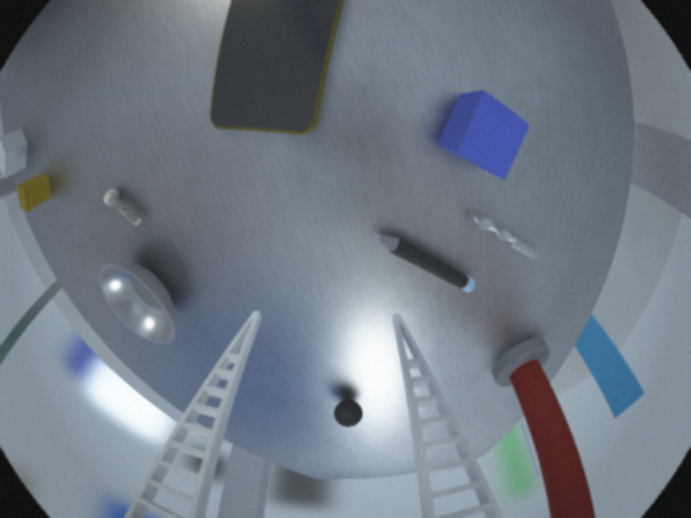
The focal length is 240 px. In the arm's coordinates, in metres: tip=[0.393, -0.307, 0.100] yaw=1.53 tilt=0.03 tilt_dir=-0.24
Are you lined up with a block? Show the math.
Block: at (484, 133)
Going straight down, the gripper lands at: (333, 243)
Error right in the picture ~ 0.080 m
Error up in the picture ~ 0.083 m
Picture right, in the arm's axes = (cos(yaw), sin(yaw)) = (cos(1.53), sin(1.53)) = (0.041, 0.999)
Picture up, in the arm's axes = (-sin(yaw), cos(yaw)) = (-0.999, 0.041)
Move = error right * picture right + error up * picture up = 0.080 * (0.041, 0.999) + 0.083 * (-0.999, 0.041) = (-0.080, 0.083) m
Target = tip + move = (0.393, -0.307) + (-0.080, 0.083) = (0.313, -0.224) m
Length of the move = sqrt((-0.080)**2 + 0.083**2) = 0.115 m
Lined up (within 0.02 m)? 0.115 >= 0.02, so no
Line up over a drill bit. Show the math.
Drill bit: at (505, 236)
Going straight down, the gripper lands at: (333, 243)
Error right in the picture ~ 0.131 m
Error up in the picture ~ 0.011 m
Picture right, in the arm's axes = (cos(yaw), sin(yaw)) = (cos(1.53), sin(1.53)) = (0.041, 0.999)
Picture up, in the arm's axes = (-sin(yaw), cos(yaw)) = (-0.999, 0.041)
Move = error right * picture right + error up * picture up = 0.131 * (0.041, 0.999) + 0.011 * (-0.999, 0.041) = (-0.006, 0.131) m
Target = tip + move = (0.393, -0.307) + (-0.006, 0.131) = (0.387, -0.176) m
Length of the move = sqrt((-0.006)**2 + 0.131**2) = 0.131 m
Lined up before the move (within 0.02 m)? 0.131 >= 0.02, so no
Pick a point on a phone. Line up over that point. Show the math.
Phone: at (273, 65)
Going straight down, the gripper lands at: (333, 243)
Error right in the picture ~ -0.031 m
Error up in the picture ~ 0.119 m
Picture right, in the arm's axes = (cos(yaw), sin(yaw)) = (cos(1.53), sin(1.53)) = (0.041, 0.999)
Picture up, in the arm's axes = (-sin(yaw), cos(yaw)) = (-0.999, 0.041)
Move = error right * picture right + error up * picture up = -0.031 * (0.041, 0.999) + 0.119 * (-0.999, 0.041) = (-0.120, -0.026) m
Target = tip + move = (0.393, -0.307) + (-0.120, -0.026) = (0.273, -0.333) m
Length of the move = sqrt((-0.120)**2 + (-0.026)**2) = 0.123 m
Lined up before the move (within 0.02 m)? 0.123 >= 0.02, so no
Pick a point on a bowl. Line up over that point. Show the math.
Bowl: at (139, 301)
Going straight down, the gripper lands at: (333, 243)
Error right in the picture ~ -0.223 m
Error up in the picture ~ -0.067 m
Picture right, in the arm's axes = (cos(yaw), sin(yaw)) = (cos(1.53), sin(1.53)) = (0.041, 0.999)
Picture up, in the arm's axes = (-sin(yaw), cos(yaw)) = (-0.999, 0.041)
Move = error right * picture right + error up * picture up = -0.223 * (0.041, 0.999) + (-0.067) * (-0.999, 0.041) = (0.058, -0.226) m
Target = tip + move = (0.393, -0.307) + (0.058, -0.226) = (0.451, -0.533) m
Length of the move = sqrt(0.058**2 + (-0.226)**2) = 0.233 m
Lined up before the move (within 0.02 m)? 0.233 >= 0.02, so no
